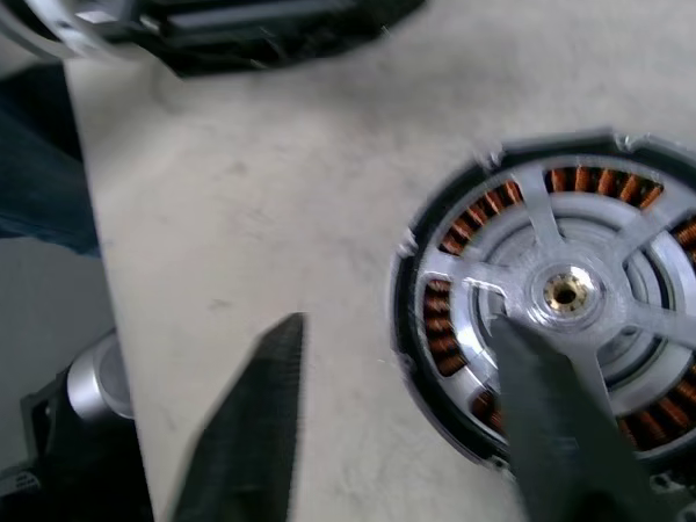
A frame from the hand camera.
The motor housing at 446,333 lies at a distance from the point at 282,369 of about 63 mm.
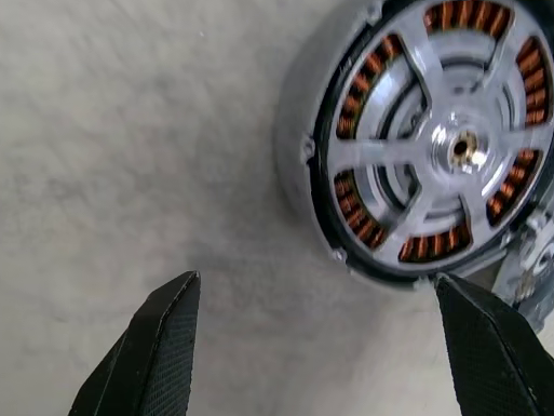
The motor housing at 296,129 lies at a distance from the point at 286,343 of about 78 mm.
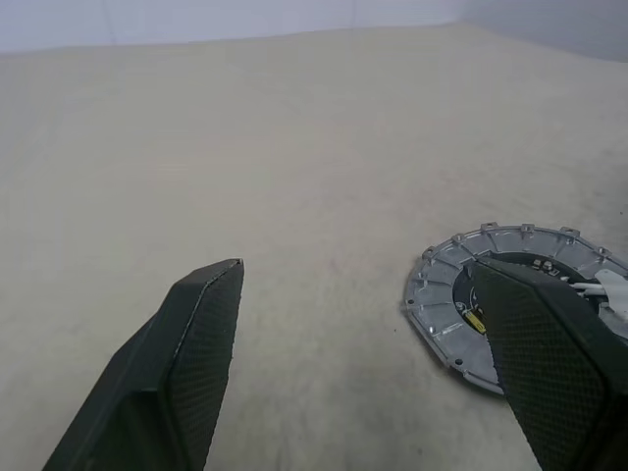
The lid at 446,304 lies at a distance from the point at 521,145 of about 217 mm.
